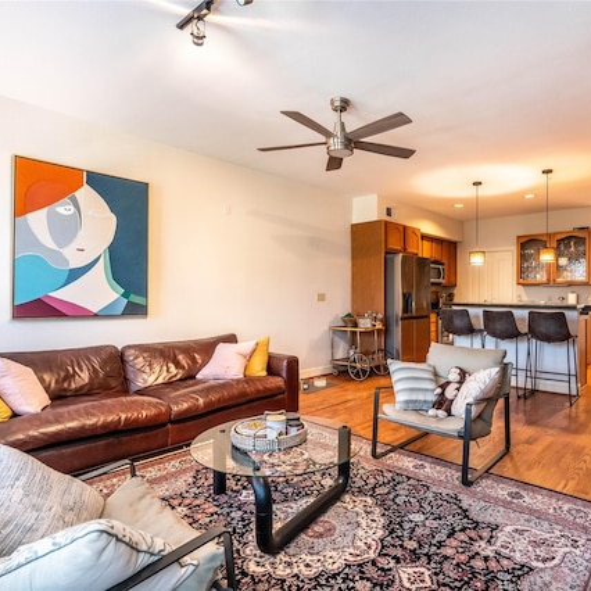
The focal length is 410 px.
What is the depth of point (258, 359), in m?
3.885
